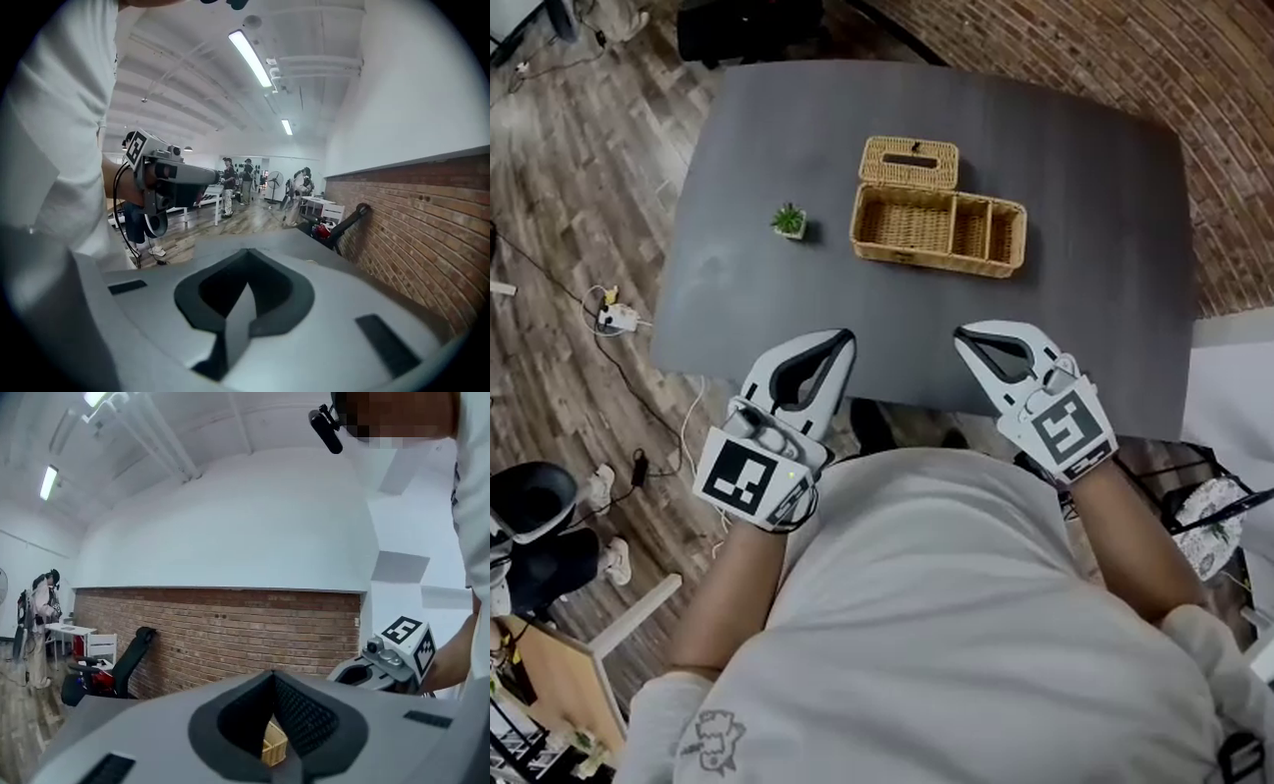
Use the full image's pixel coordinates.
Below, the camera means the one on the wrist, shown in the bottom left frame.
Question: Check whether the distance from the camera to the spot at [154, 534] exceeds 1.1 m.
Answer: Yes

Question: Check whether the distance from the camera to the spot at [322, 608] exceeds 1.5 m.
Answer: No

Question: Check whether the distance from the camera to the spot at [242, 467] exceeds 3.1 m.
Answer: No

Question: Check whether the distance from the camera to the spot at [164, 490] exceeds 2.9 m.
Answer: No

Question: Check whether the distance from the camera to the spot at [234, 675] exceeds 0.49 m.
Answer: Yes

Question: Check whether the distance from the camera to the spot at [178, 560] exceeds 0.6 m.
Answer: Yes

Question: please estimate depth for the spot at [349, 574]
Give it in metres. Reply in plain English.
Answer: 0.84 m.

